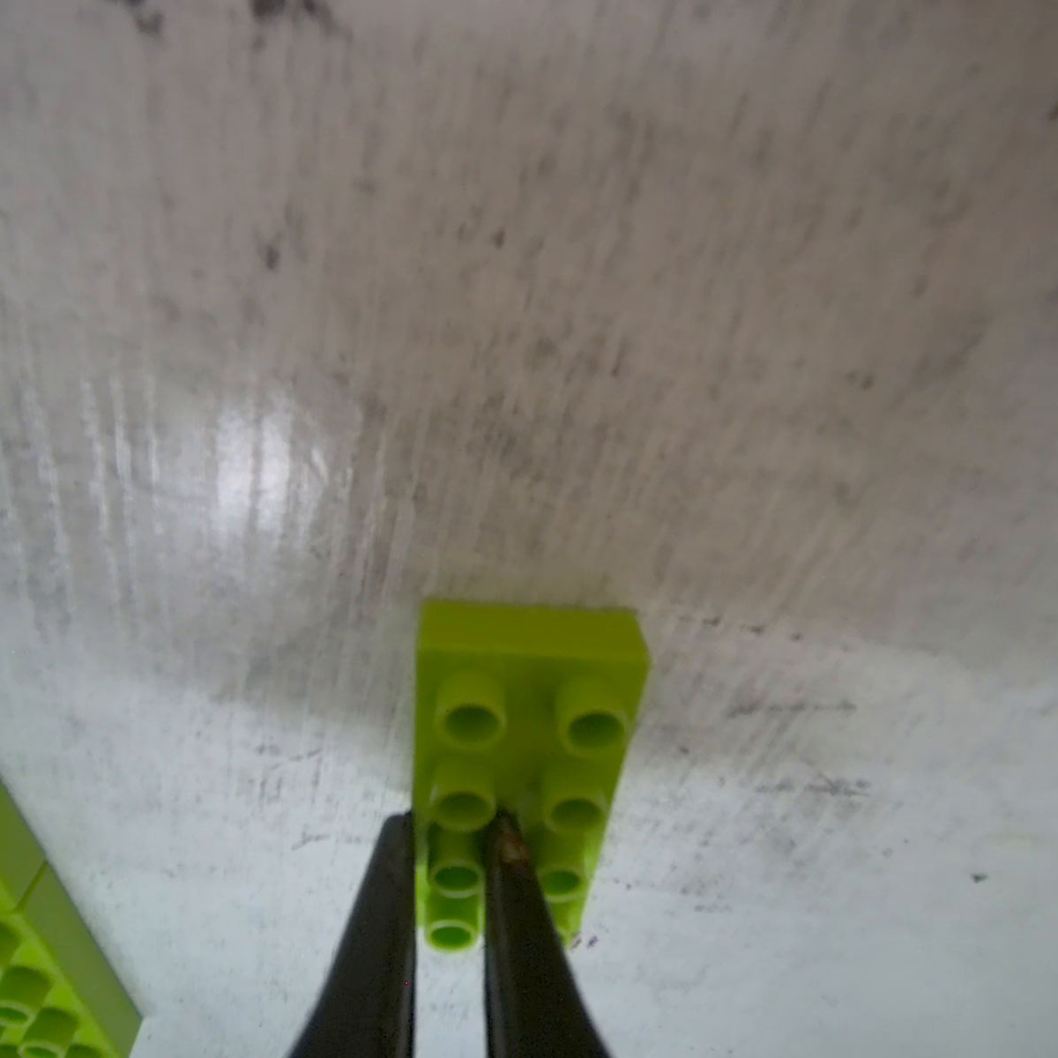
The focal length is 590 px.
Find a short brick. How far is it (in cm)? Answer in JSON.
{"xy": [526, 722], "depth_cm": 8.5}
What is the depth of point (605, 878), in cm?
12.1
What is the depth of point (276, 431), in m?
0.08
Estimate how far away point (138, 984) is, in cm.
13.7
